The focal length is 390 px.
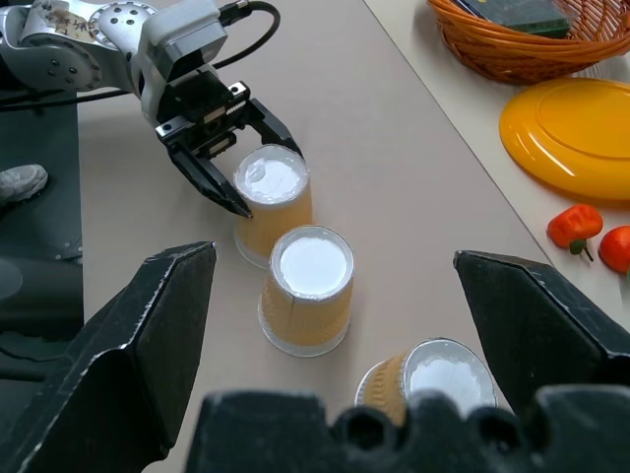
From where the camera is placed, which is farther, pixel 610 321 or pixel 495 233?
pixel 495 233

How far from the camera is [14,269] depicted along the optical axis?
1.461ft

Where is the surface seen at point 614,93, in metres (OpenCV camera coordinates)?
(0.342, -0.158, 0.435)

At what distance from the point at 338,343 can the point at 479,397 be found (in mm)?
113

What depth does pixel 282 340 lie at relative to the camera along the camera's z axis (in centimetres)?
27.6

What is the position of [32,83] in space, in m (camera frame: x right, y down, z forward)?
(-0.216, -0.117, 0.300)

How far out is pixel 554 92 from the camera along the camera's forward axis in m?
0.444

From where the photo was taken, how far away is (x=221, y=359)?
0.918 feet

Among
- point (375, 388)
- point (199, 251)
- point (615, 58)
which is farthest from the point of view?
point (615, 58)

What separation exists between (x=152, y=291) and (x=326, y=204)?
30.1 centimetres

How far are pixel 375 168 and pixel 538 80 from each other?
0.263 meters

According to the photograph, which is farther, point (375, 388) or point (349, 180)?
point (349, 180)

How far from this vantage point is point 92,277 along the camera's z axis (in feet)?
0.982

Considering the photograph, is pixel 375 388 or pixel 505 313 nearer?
pixel 505 313

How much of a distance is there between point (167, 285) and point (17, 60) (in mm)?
318

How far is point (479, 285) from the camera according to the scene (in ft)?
0.300

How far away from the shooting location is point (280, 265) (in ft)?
0.774

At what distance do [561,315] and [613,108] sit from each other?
478 mm

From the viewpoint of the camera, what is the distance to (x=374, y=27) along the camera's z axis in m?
0.545

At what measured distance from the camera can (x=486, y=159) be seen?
0.417 metres

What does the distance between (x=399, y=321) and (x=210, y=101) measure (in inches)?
8.63

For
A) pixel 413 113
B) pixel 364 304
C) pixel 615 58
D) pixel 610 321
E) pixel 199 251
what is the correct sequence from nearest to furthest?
pixel 610 321
pixel 199 251
pixel 364 304
pixel 413 113
pixel 615 58

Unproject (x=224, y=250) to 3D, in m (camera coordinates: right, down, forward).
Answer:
(-0.071, 0.014, 0.325)
